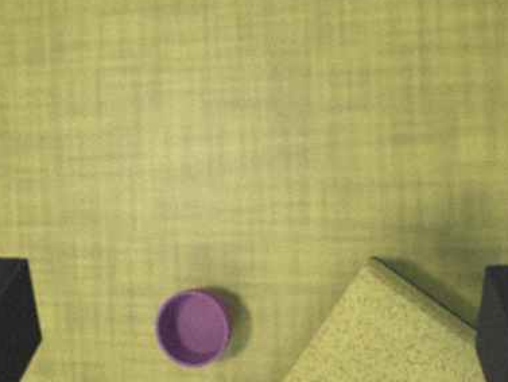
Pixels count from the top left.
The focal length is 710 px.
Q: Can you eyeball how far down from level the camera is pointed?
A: 74°
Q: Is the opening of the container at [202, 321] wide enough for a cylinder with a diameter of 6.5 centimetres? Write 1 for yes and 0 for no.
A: 0
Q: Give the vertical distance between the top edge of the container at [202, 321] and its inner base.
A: 1.2 centimetres
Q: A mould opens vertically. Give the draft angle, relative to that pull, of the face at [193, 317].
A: 90°
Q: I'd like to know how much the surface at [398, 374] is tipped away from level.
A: 0°
